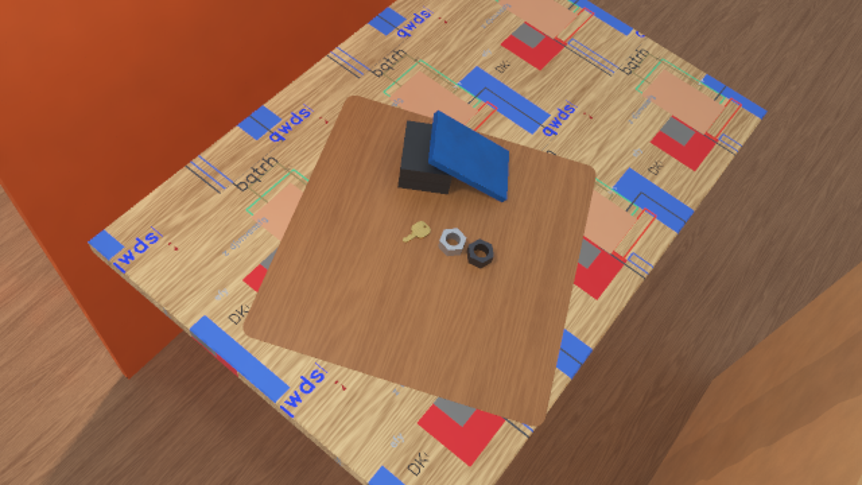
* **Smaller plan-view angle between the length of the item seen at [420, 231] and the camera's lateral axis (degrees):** 39 degrees
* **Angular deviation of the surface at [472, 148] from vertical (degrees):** 59 degrees
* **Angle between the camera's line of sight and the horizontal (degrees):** 59 degrees
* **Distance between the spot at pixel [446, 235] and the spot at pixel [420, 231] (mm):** 38 millimeters
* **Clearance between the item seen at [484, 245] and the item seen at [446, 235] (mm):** 6 millimeters
